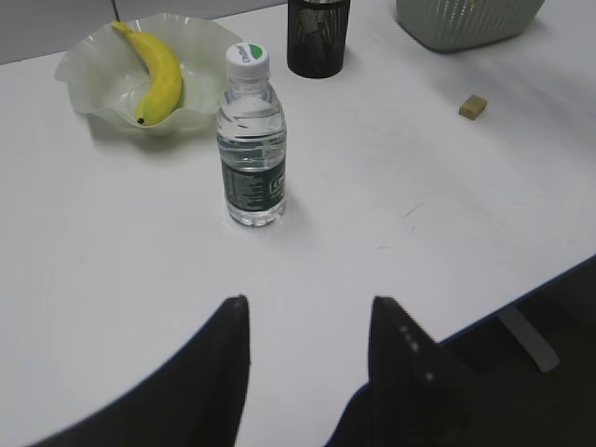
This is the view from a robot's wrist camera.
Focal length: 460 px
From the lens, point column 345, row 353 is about 0.365 m away.
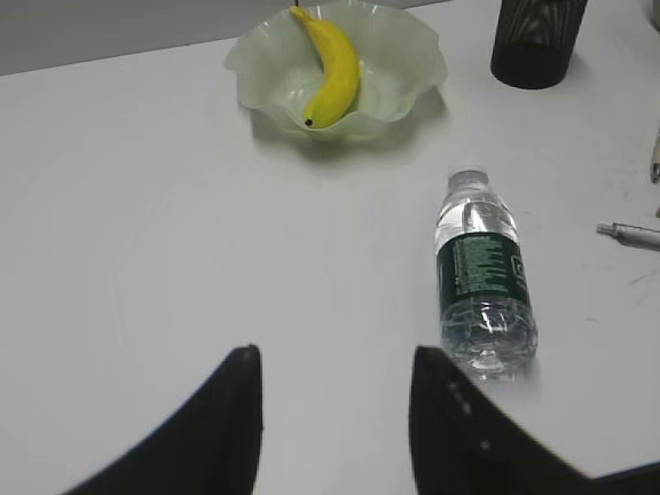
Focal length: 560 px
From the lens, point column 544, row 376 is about 0.379 m away.
